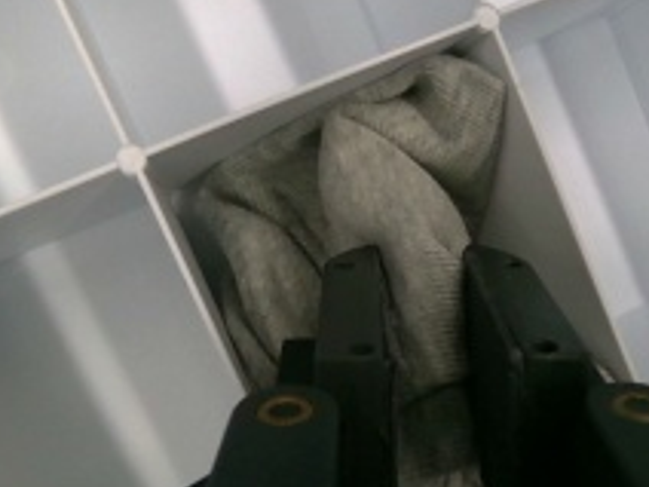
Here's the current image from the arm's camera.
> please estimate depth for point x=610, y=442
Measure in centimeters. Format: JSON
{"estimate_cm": 6.0}
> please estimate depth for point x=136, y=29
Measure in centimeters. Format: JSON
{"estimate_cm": 14.7}
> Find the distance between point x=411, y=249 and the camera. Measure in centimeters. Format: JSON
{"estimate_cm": 9.0}
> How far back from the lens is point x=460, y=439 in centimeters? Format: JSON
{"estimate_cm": 8.9}
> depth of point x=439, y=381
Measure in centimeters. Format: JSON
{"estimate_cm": 8.9}
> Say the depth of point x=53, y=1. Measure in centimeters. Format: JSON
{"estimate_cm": 14.4}
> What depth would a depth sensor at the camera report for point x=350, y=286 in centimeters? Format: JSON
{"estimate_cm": 8.6}
